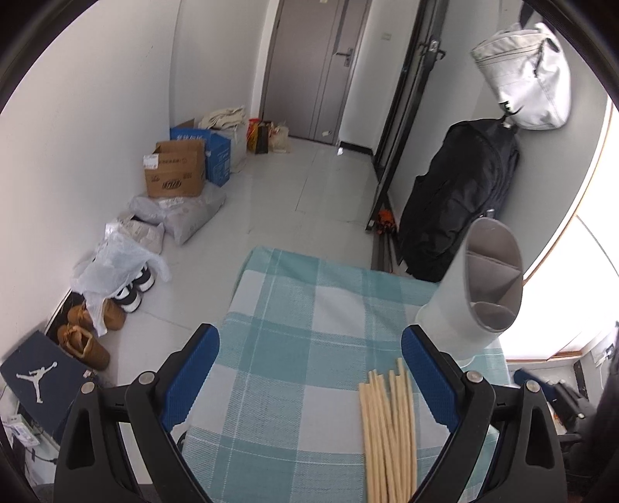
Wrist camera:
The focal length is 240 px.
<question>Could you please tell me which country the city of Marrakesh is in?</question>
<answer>Marrakesh is in Morocco.</answer>
<question>the depth at the teal checked cloth at (294, 348)? Roughly is fine.</question>
<answer>I'd say 262 millimeters.</answer>
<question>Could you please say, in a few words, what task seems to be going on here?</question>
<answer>Putting wooden sticks into a holder</answer>
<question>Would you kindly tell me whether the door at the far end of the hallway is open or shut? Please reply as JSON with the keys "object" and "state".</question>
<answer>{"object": "door at the far end of the hallway", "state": "shut"}</answer>
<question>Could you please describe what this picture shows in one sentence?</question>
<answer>A gripper with two blue-padded fingers is above a table with a checked cloth, thin wooden sticks and a pale divided holder, with bags, boxes and shoes in the hallway beyond.</answer>
